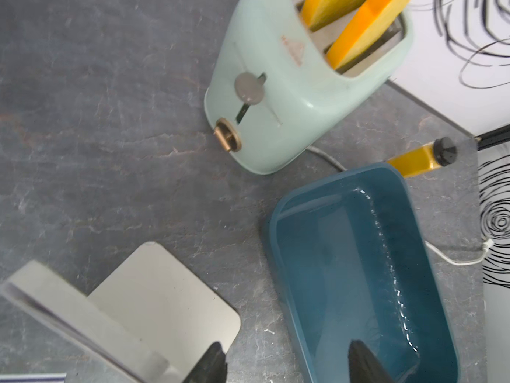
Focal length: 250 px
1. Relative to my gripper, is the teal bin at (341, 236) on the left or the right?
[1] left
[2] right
[2]
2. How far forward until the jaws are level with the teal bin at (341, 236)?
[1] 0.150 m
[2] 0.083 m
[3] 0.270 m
[3]
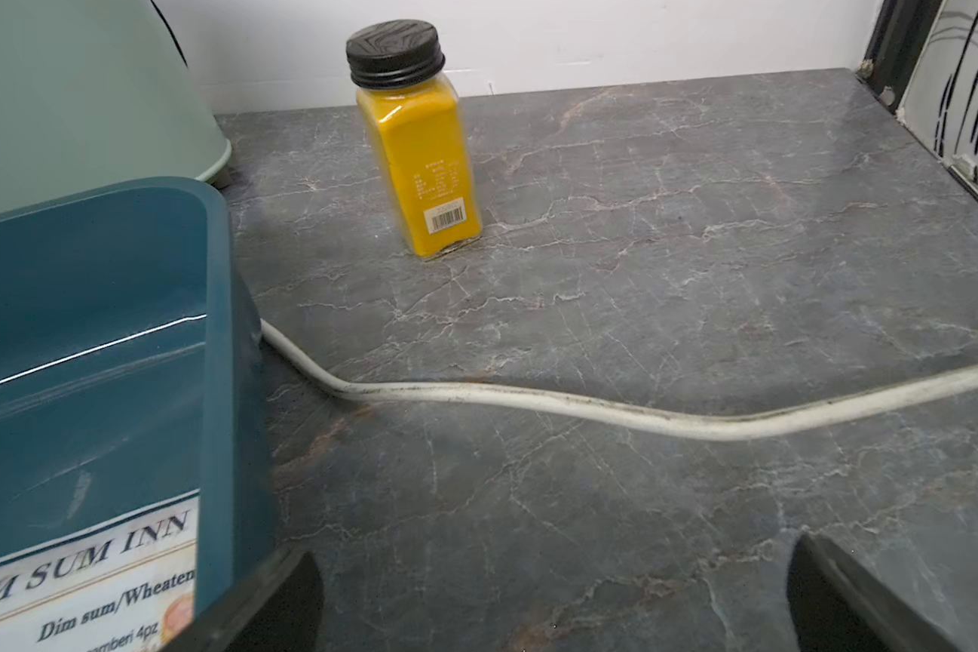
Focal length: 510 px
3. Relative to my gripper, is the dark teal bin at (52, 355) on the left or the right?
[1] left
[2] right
[1]
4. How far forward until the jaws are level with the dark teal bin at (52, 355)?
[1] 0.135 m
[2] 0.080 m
[1]
